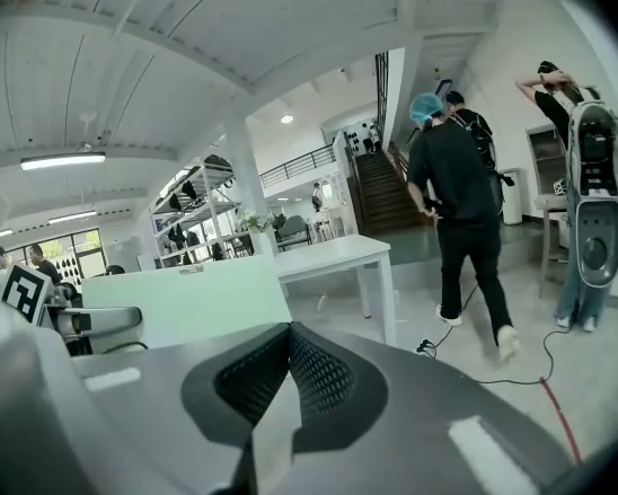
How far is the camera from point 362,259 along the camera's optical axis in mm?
853

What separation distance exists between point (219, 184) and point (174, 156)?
1.292 m

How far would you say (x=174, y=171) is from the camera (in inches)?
103.61

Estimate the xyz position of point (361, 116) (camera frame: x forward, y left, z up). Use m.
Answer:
(6.758, -2.602, 6.144)

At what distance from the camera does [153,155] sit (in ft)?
6.587

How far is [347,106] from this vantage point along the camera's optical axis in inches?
242.44

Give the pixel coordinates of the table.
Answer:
(332, 255)

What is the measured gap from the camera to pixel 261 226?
3.448 ft

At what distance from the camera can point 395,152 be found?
4.358m

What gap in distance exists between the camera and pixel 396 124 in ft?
10.626

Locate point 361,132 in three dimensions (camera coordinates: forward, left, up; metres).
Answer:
(7.360, -2.694, 5.653)

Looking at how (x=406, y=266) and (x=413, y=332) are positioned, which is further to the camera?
(x=406, y=266)

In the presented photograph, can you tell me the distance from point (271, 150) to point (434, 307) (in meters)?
9.055

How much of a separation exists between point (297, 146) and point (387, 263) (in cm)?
829.1

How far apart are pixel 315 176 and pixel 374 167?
2830 mm

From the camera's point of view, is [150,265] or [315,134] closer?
[150,265]

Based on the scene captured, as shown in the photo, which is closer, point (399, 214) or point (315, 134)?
point (399, 214)

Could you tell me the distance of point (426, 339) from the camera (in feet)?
3.233
